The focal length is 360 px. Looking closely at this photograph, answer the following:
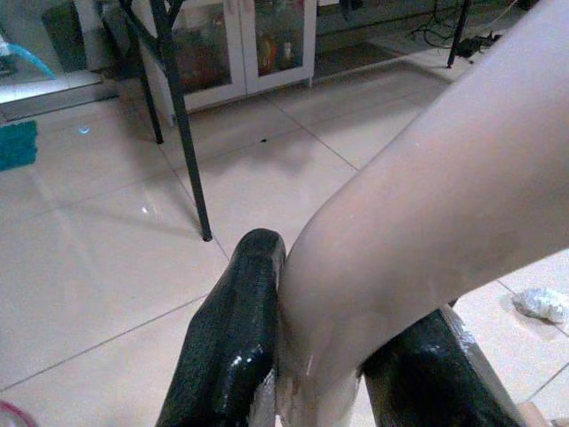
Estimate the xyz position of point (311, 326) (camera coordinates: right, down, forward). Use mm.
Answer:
(5, 21, 64)

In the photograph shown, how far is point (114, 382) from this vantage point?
0.713m

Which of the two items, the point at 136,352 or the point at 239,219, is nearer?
the point at 136,352

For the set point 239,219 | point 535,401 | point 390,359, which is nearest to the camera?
point 390,359

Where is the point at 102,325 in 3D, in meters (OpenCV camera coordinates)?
(-0.401, 0.256, 0.801)

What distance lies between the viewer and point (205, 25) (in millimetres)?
1264

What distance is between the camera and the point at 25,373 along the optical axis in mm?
731

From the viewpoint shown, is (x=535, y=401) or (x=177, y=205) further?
(x=177, y=205)

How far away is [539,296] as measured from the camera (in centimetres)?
77.9

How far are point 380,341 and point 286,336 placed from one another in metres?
0.017

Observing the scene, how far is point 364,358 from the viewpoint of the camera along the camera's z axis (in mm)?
66

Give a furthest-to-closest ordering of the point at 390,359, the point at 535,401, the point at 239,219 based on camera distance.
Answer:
1. the point at 239,219
2. the point at 535,401
3. the point at 390,359

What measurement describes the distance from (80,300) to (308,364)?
3.058 ft

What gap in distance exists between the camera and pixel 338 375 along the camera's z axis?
0.227ft

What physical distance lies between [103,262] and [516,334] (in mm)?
966

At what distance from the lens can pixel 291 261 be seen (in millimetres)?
68

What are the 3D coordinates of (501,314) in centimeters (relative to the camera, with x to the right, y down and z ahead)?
(47.5, 22.8, 78.6)

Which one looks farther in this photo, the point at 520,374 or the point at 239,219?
the point at 239,219

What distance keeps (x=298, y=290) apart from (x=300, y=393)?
0.025 m

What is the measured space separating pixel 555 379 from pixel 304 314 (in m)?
0.862

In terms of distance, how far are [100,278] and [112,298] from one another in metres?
0.071

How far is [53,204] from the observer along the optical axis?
109.7 centimetres

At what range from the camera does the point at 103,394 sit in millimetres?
696
